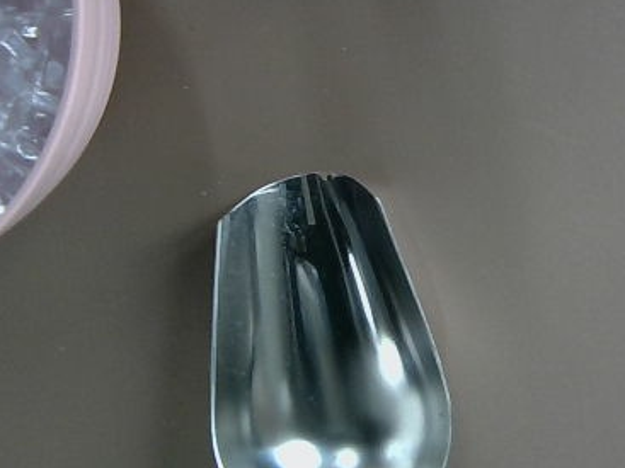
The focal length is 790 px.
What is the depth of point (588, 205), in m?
0.334
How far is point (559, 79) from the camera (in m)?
0.330
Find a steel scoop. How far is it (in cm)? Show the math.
Position in the image: (329, 395)
Opposite edges: (212, 376), (441, 376)
Size in pixels = 441 − 212 = 229 px
Real size ≈ 9.3 cm
Depth = focal length × real size / size in pixels = 790 × 9.3 / 229 = 32.1 cm
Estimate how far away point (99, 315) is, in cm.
35.6
